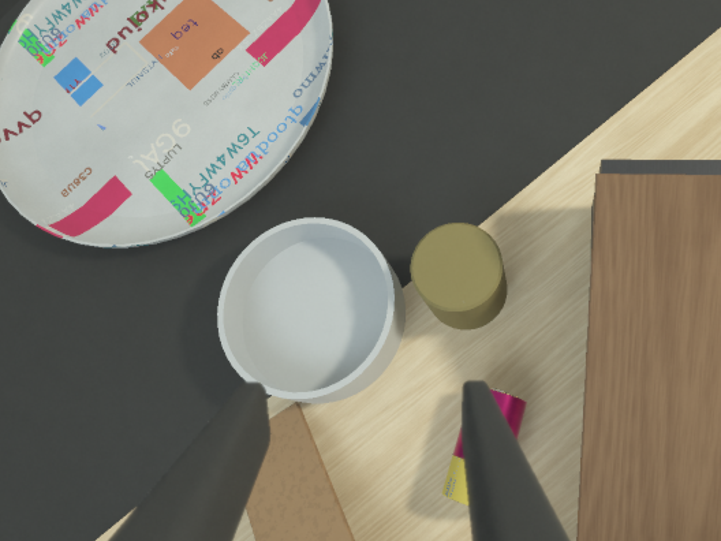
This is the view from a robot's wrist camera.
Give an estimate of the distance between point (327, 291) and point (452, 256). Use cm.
8.0 cm
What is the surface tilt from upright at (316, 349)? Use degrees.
90 deg
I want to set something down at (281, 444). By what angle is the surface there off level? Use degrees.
17 deg
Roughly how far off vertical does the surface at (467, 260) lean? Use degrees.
90 deg
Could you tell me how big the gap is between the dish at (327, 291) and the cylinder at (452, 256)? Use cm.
1.1 cm
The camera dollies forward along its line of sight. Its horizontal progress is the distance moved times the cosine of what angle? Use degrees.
68 deg
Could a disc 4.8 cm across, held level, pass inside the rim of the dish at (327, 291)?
Yes
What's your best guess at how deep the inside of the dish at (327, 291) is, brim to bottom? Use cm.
2.2 cm
